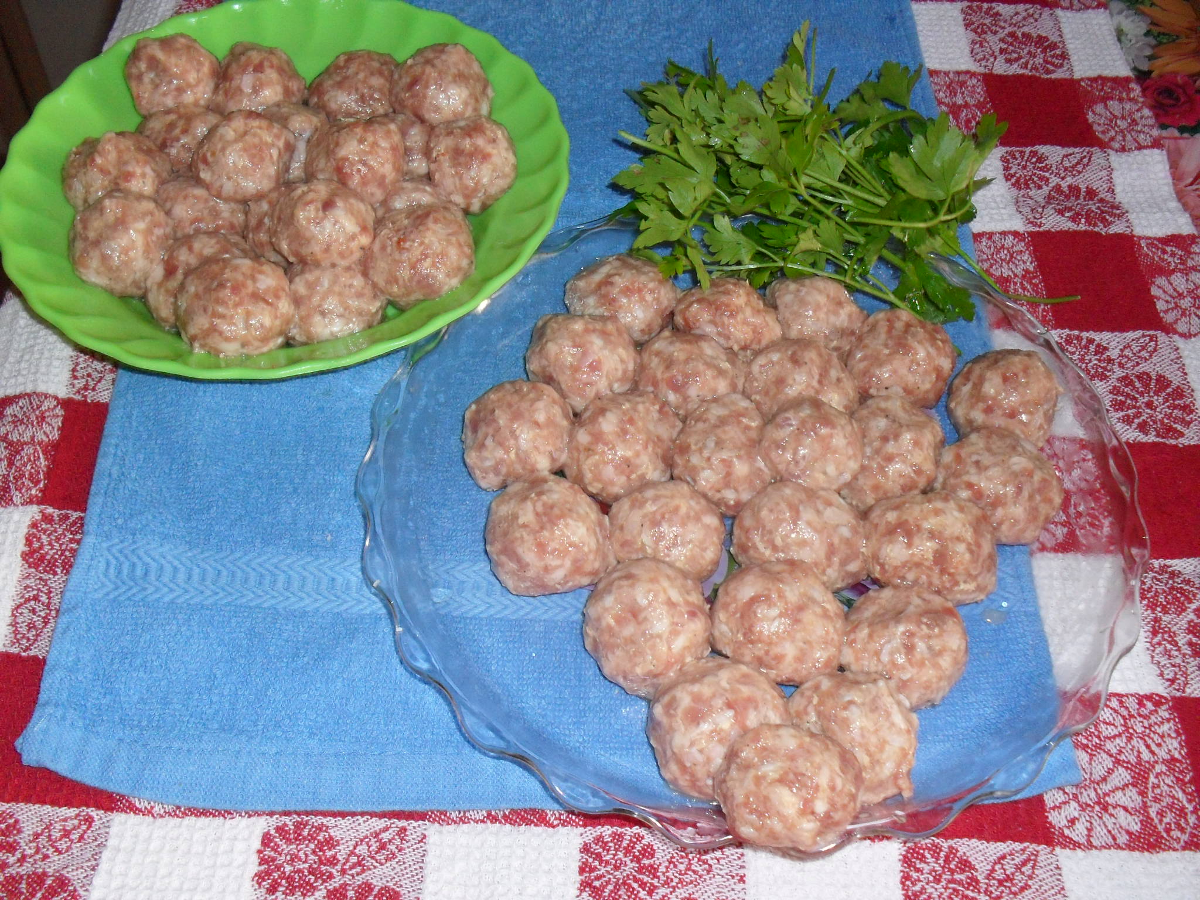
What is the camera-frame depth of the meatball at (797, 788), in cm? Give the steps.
Edges: (714, 787), (861, 787)
Physical size parallel to the image plane: about 4.7 cm
Size in the image = 861 - 714 = 147 px
Focal length: about 1320 px
Depth = focal length * physical size / size in the image = 1320 * 4.7 / 147 = 42.2 cm
